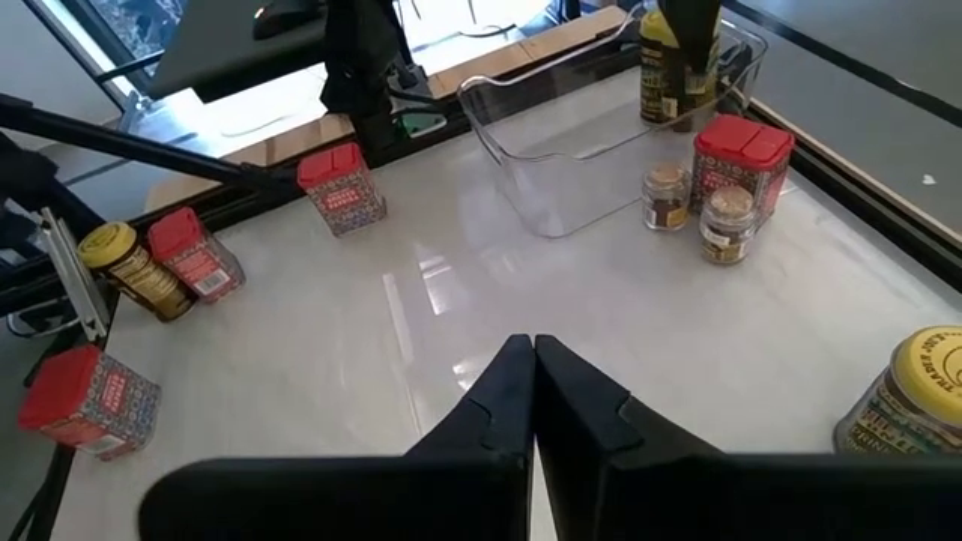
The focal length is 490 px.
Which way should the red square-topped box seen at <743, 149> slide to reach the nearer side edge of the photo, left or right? right
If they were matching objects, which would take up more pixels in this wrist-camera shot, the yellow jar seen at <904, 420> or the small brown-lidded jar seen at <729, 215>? the yellow jar
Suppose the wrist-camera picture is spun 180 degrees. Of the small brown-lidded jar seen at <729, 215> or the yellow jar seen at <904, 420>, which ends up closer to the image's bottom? the small brown-lidded jar
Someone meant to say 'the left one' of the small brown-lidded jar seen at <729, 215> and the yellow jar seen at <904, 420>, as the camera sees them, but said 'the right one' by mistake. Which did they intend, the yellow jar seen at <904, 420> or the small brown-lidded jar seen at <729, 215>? the small brown-lidded jar
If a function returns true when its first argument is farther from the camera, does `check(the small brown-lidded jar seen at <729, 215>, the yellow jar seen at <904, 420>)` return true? yes
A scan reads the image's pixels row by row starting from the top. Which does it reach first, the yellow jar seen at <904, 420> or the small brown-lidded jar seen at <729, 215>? the small brown-lidded jar
